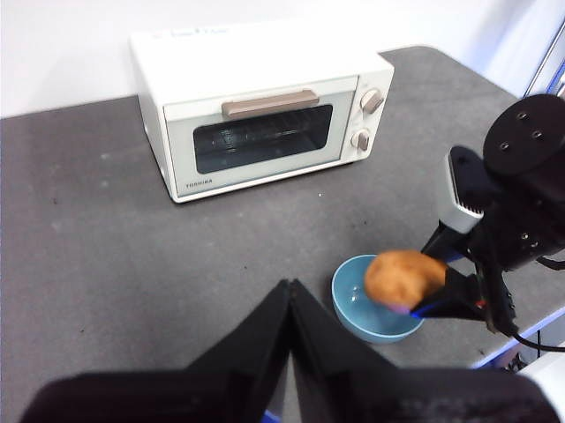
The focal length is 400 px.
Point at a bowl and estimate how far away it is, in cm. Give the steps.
Location: (364, 309)
Edge pixels: (341, 265), (396, 341)
Size in the image = √((396 - 341)² + (341 - 265)²) = 94 px
Real size ≈ 11.7 cm
Distance = focal length · real size / size in the image = 400 · 11.7 / 94 = 49.8 cm
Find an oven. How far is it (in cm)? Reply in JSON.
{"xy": [255, 106], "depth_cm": 52.5}
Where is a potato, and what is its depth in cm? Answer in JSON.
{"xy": [403, 276], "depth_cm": 41.9}
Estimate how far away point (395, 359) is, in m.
0.501
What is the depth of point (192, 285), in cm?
54.9
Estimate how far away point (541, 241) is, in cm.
33.3
